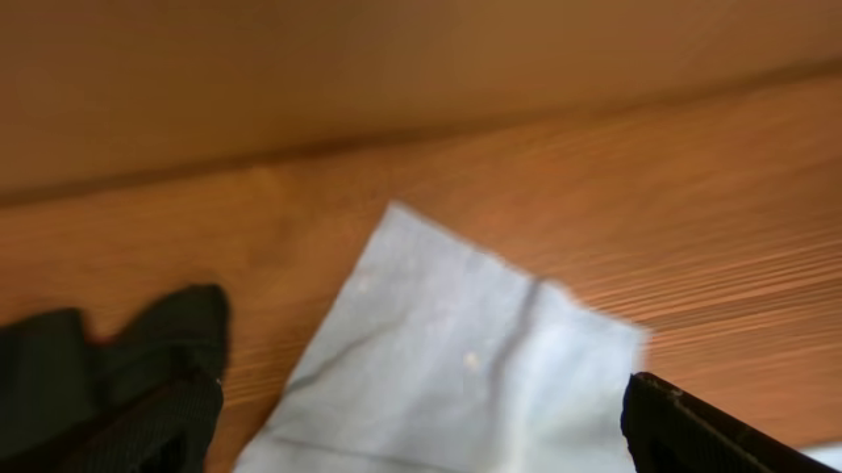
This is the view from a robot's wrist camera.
If I flick the black garment at x=88, y=427 sideways toward whichever left-or-right border of the image is farthest, does it go right or left?
Right.

With 12 o'clock as straight ahead, which is closer to the direction of the black garment at x=88, y=427 for a viewer in front of the camera looking back at it: 3 o'clock or 9 o'clock?
3 o'clock.

